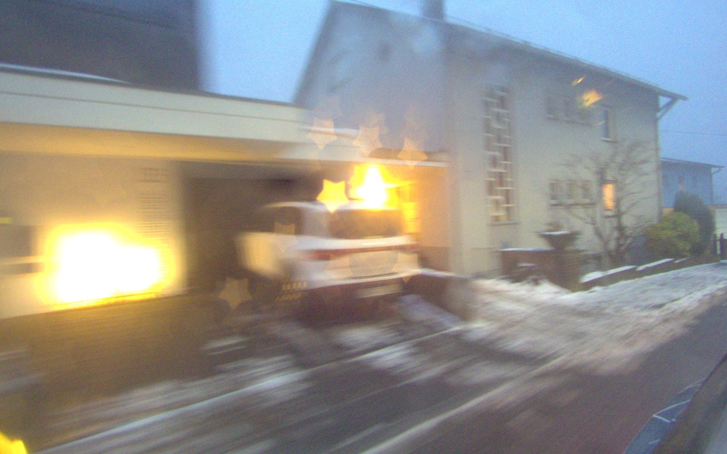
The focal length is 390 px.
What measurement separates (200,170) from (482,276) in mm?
7689

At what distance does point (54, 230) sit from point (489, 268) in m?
9.86

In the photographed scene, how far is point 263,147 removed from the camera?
6230 millimetres

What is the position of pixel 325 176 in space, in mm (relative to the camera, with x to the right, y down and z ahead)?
(-926, -1190, 9324)

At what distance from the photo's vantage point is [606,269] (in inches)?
422

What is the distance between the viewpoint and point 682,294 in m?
7.98

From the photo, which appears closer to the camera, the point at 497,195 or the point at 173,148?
the point at 173,148

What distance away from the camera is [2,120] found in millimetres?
4080

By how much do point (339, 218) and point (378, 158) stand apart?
13.9 feet

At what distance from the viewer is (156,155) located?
6.48 meters

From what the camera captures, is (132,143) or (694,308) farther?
(694,308)

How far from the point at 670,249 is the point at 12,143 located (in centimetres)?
1805

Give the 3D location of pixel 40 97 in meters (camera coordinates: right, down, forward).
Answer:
(-3.60, -1.39, 4.21)

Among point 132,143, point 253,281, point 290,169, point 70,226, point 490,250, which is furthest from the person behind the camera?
point 490,250

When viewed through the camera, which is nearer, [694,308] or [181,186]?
[694,308]

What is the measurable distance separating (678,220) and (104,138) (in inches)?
669

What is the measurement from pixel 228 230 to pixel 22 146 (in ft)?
14.7

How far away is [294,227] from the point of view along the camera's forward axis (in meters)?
5.79

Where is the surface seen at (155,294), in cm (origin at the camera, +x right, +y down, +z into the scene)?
(-352, 110, 646)

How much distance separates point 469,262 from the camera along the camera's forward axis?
34.7 ft

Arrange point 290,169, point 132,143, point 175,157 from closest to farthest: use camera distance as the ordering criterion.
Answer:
point 132,143 < point 175,157 < point 290,169

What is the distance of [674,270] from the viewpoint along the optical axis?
40.6 ft

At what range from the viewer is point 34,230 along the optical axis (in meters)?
5.75
